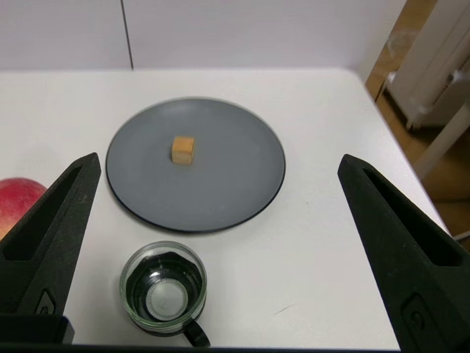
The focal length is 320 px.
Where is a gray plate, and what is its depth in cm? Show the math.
Position in the image: (198, 197)
Endpoints: (106, 165), (284, 165)
Span in the image = 284 - 106 = 178 px
True span: about 22.6 cm
Distance from the camera = focal length * true span / span in the image = 320 * 22.6 / 178 = 40.6 cm
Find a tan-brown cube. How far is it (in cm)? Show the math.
Position in the image: (182, 146)
Endpoints: (181, 164), (183, 136)
Span in the image = sqrt((183 - 181)^2 + (164 - 136)^2) = 28 px
True span: about 3.7 cm
Distance from the camera = focal length * true span / span in the image = 320 * 3.7 / 28 = 42.3 cm
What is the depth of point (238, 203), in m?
0.38
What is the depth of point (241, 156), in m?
0.43
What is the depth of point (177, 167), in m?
0.42
